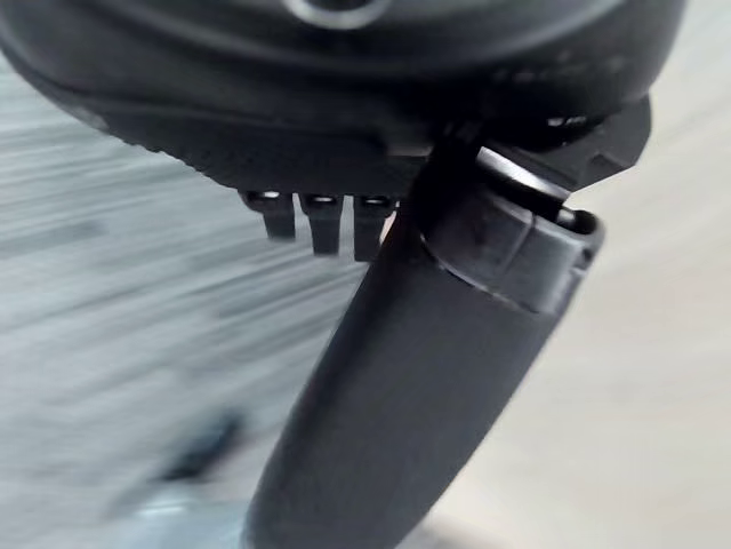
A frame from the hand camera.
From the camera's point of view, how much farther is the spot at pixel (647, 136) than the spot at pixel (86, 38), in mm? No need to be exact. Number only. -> 23
